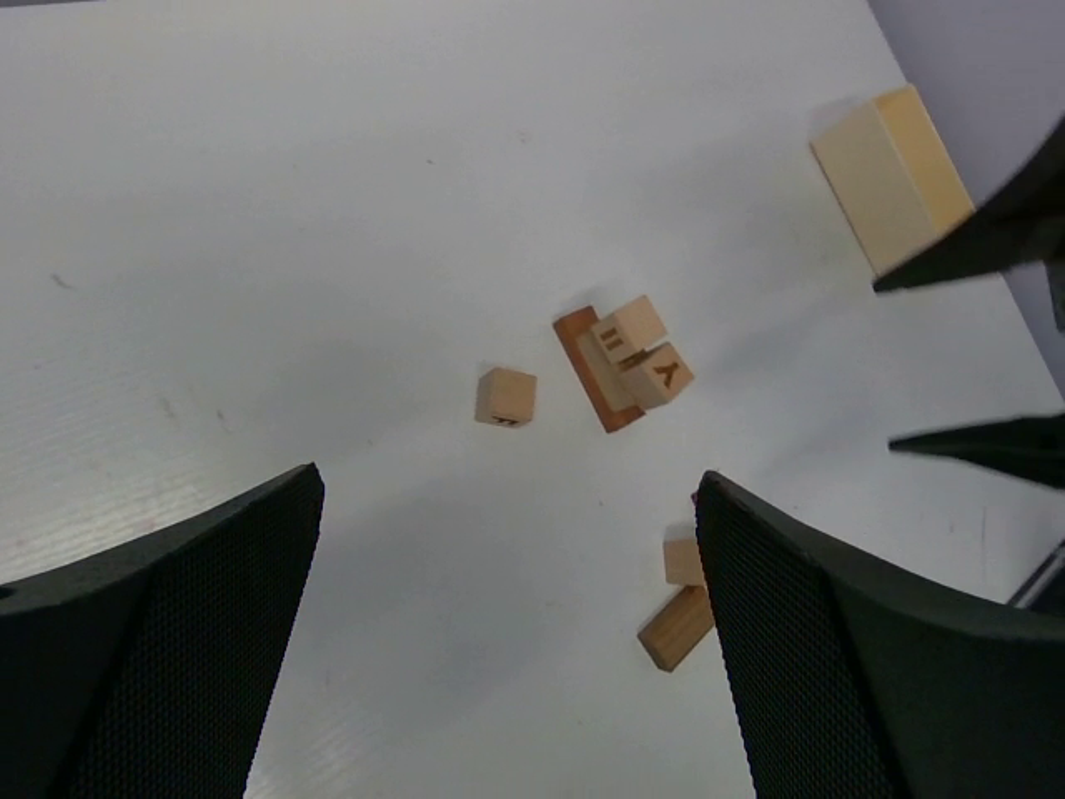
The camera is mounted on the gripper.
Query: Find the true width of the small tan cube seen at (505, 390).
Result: 36 mm
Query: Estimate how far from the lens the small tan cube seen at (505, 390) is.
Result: 415 mm
